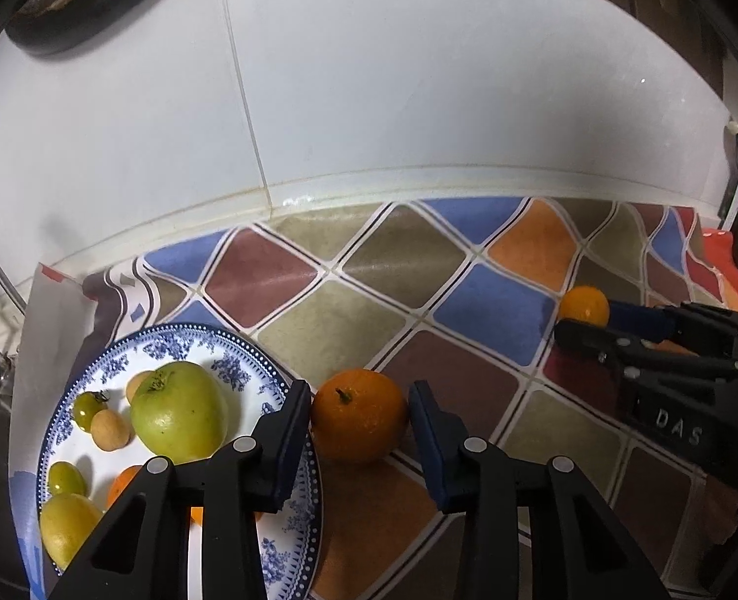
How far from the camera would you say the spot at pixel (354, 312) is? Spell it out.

nineteen centimetres

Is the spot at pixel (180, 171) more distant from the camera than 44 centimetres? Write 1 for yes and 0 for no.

0

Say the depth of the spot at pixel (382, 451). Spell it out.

eleven centimetres

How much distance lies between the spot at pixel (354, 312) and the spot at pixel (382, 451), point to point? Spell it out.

ten centimetres

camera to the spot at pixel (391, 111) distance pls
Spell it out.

eighteen centimetres

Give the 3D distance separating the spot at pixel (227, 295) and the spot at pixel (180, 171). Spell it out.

ten centimetres

